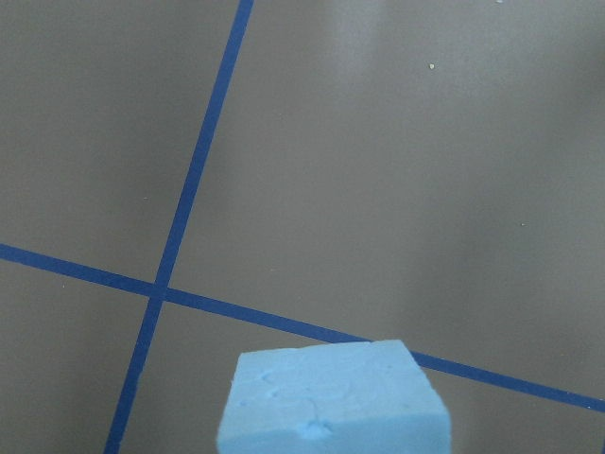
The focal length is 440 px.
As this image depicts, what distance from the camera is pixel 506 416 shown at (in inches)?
14.27

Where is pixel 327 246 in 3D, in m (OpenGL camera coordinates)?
(0.019, -0.014, -0.339)

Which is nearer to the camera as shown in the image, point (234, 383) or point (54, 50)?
point (234, 383)

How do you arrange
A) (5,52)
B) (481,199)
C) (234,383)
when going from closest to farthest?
(234,383)
(5,52)
(481,199)

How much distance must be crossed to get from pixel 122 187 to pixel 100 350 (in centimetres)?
11.7

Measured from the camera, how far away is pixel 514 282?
364 mm

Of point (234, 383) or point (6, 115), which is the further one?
point (6, 115)

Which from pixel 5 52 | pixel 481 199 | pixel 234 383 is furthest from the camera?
pixel 481 199

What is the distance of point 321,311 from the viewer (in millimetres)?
339

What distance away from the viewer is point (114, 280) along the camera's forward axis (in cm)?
31.5

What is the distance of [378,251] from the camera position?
1.135ft

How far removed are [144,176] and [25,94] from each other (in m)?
0.098

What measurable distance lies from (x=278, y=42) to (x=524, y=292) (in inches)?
11.15

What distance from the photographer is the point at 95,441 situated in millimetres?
312

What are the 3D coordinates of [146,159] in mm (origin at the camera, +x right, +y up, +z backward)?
(-113, 50, -318)

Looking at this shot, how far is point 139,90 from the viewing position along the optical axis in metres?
0.317

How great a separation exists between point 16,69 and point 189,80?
0.118 metres

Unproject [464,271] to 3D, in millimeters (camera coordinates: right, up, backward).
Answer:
(132, -35, -357)

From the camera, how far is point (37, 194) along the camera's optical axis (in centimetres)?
30.6

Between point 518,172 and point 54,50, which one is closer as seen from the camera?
point 54,50

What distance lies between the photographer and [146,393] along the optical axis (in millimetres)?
318

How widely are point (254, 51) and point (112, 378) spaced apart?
262 mm

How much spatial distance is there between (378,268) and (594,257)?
193mm
